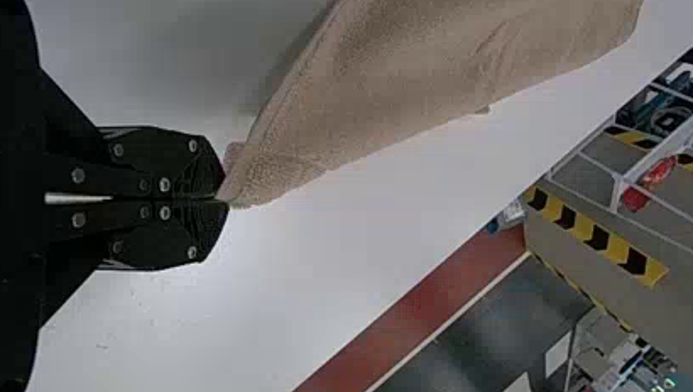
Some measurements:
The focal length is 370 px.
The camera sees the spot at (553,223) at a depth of 214.7cm.
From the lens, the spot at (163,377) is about 34.7cm away.
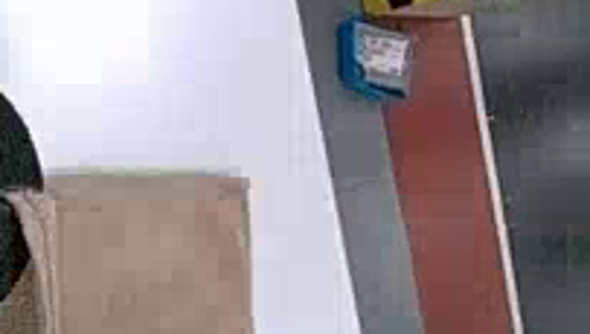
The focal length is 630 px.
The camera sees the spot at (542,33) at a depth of 394.8cm.
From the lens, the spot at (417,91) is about 247.8cm away.
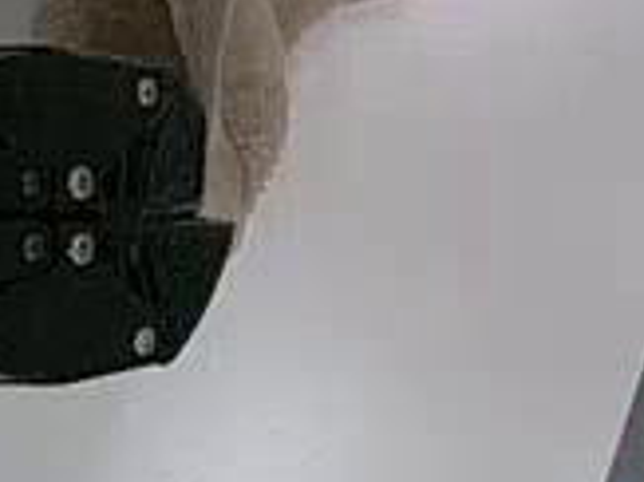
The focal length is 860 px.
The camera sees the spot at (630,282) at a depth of 54.5cm.
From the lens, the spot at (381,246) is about 42.0cm away.
